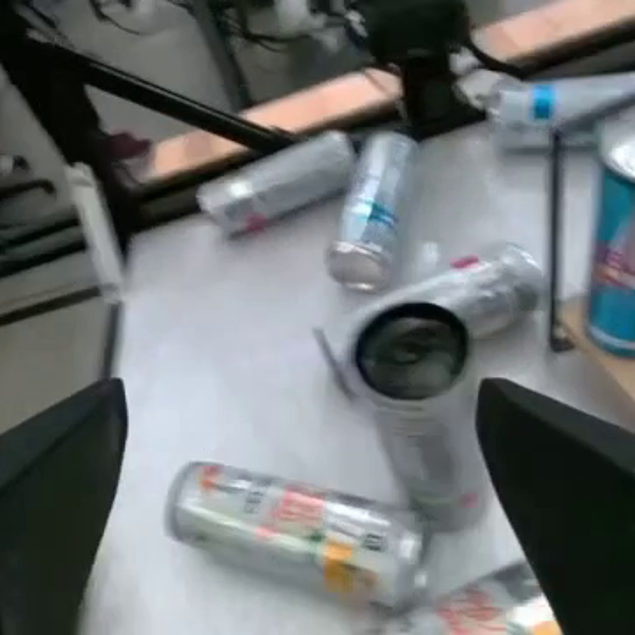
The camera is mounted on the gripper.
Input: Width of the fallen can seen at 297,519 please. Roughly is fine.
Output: 2 inches
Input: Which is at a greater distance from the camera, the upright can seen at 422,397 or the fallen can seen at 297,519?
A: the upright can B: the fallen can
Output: B
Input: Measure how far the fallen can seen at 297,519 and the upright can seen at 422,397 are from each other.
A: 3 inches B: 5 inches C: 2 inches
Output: B
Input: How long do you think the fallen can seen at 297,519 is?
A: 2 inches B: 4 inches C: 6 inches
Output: C
